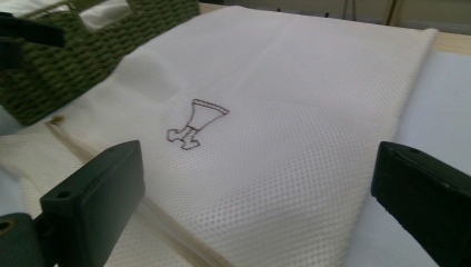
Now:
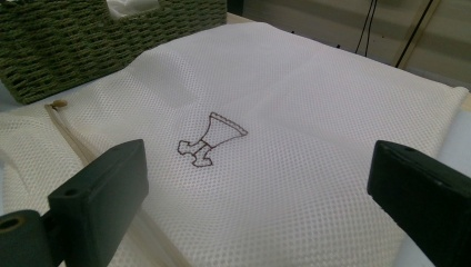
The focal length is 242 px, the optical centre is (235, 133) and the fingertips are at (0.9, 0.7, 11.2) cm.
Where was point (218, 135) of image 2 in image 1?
[202, 118]
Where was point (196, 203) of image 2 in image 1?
[187, 179]
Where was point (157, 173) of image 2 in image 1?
[151, 162]
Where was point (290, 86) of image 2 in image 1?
[265, 61]
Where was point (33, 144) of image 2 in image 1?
[40, 155]
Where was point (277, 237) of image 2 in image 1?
[264, 192]
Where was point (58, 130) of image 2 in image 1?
[59, 141]
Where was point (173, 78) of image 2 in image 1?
[155, 75]
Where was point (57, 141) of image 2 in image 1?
[60, 151]
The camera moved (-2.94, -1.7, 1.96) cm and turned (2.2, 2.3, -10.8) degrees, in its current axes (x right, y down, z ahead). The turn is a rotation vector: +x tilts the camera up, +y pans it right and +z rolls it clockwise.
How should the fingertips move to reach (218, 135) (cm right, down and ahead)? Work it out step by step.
Match in image 1: (202, 118)
Lens distortion: small
Corrected for the turn = (202, 118) rotated by (-2.2, -2.3, 10.8) degrees = (195, 120)
Disparity in x = 195 − 218 = -23 px
Pixels from centre = 195 − 235 = -40 px
Depth = (focal length × move right − pixels from centre × move ahead) / disparity = (242 × (-2.94) − (-40) × 1.96) / (-23) = (-711.48 − (-78.4)) / (-23) = -633.08 / (-23) = 27.5 cm
Right of the camera = (x − centre x) × depth / focal length = (218 − 235) × 27.5 / 242 = -1.9 cm
Down from the camera = (y − centre y) × depth / focal length = (135 − 133) × 27.5 / 242 = 0.2 cm
From the fingertips = (right, down, depth) − fingertips = (-1.9, 0.2, 27.5) − (0.9, 0.7, 11.2) = (-2.8, -0.5, 16.3) cm
Is that point where the fingertips would close? no
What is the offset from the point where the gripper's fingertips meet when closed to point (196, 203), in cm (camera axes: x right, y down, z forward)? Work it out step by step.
Match in image 1: (187, 179)
Lens distortion: small
Corrected for the turn = (187, 179) rotated by (-2.2, -2.3, 10.8) degrees = (168, 178)
Disparity in x = 168 − 196 = -28 px
Pixels from centre = 168 − 235 = -67 px
Depth = (focal length × move right − pixels from centre × move ahead) / disparity = (242 × (-2.94) − (-67) × 1.96) / (-28) = (-711.48 − (-131.32)) / (-28) = -580.16 / (-28) = 20.7 cm
Right of the camera = (x − centre x) × depth / focal length = (196 − 235) × 20.7 / 242 = -3.3 cm
Down from the camera = (y − centre y) × depth / focal length = (203 − 133) × 20.7 / 242 = 6.0 cm
From the fingertips = (right, down, depth) − fingertips = (-3.3, 6.0, 20.7) − (0.9, 0.7, 11.2) = (-4.2, 5.3, 9.5) cm
Is that point where the fingertips would close? no
